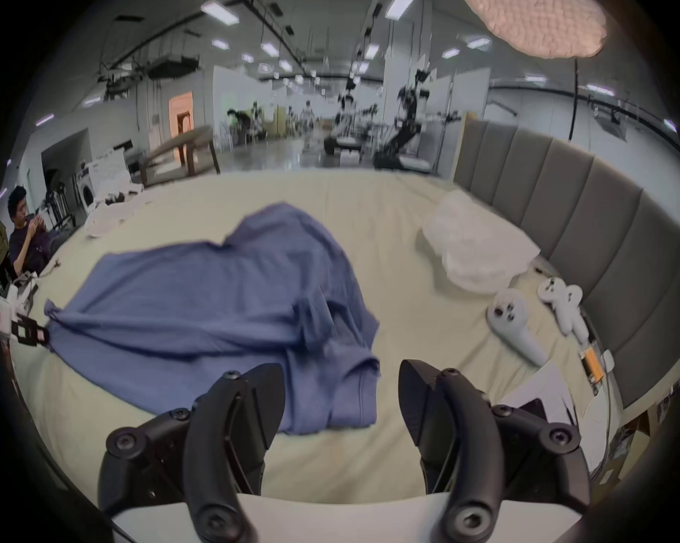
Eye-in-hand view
From where the camera stands, is the spot at pixel (390, 116) or the spot at pixel (471, 193) closer?
the spot at pixel (471, 193)
The spot at pixel (453, 150) vs the spot at pixel (425, 290), which is nearer the lens?
the spot at pixel (425, 290)
Compute the depth of the spot at pixel (290, 222) in camera coordinates. (in cm) A rough figure will do. Don't use digits.
forty centimetres
what is distance of the spot at pixel (327, 239) to the camera
(in cm) A rough figure will do. Don't use digits.
thirty-seven centimetres
How much is the distance from the spot at pixel (453, 150) to the spot at pixel (425, 290) in cm? A rough figure will do. Don't use digits.
three hundred four centimetres
What's the distance from my viewpoint to the spot at pixel (418, 166) in cm? A rough figure will do. Don't use digits.
two hundred fifteen centimetres
Give the 3D distance separating the spot at pixel (418, 166) and the spot at pixel (327, 239). (in cm) A rough figure will do. Don't use digits.
two hundred thirty-four centimetres
